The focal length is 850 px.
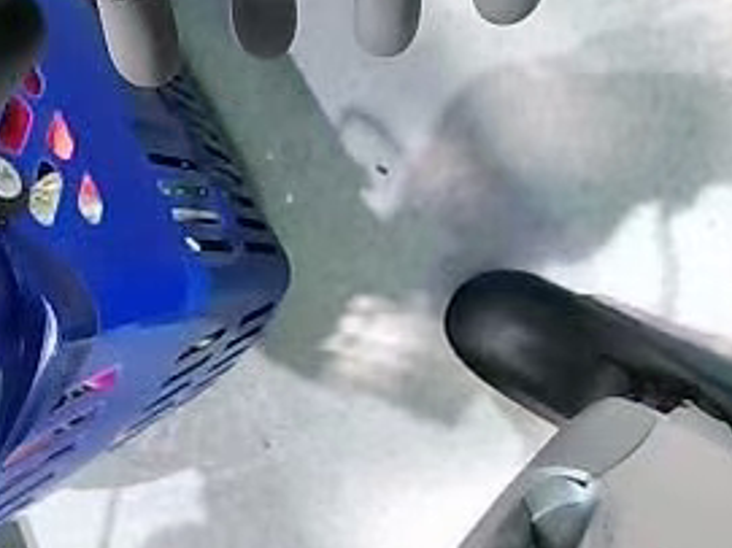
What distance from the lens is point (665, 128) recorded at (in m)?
0.541

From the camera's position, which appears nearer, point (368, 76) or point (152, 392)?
point (152, 392)

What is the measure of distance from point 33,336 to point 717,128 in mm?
444

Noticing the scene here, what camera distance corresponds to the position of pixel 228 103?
0.609 metres

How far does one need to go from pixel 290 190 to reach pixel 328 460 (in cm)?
19.2

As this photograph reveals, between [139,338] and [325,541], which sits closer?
[139,338]

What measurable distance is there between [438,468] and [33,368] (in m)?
0.395

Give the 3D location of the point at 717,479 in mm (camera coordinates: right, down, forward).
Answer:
(91, 53, 232)

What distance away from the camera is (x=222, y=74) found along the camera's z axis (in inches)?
24.01

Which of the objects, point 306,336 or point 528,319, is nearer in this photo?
point 528,319

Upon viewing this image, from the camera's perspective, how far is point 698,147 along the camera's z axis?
1.763 ft

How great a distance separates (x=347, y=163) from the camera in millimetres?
590

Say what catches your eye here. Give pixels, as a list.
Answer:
- basket (139, 284)

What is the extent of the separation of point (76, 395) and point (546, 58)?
0.388 meters

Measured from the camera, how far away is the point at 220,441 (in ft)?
2.047

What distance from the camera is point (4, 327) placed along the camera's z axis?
219 mm

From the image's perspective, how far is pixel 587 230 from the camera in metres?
0.555

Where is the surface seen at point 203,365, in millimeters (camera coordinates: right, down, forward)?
(-85, 48, 450)
